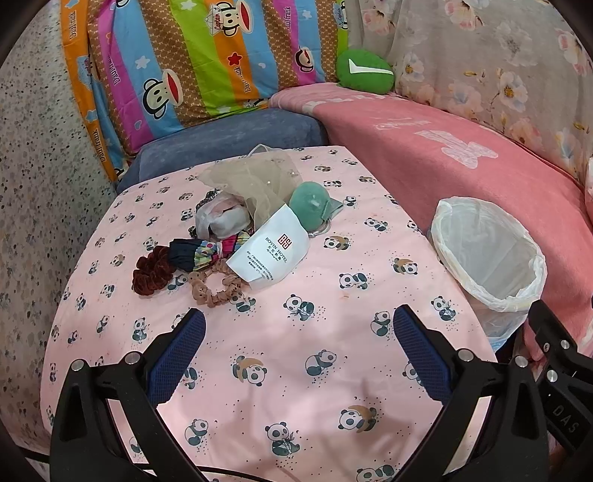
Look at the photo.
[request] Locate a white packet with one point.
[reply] [272, 255]
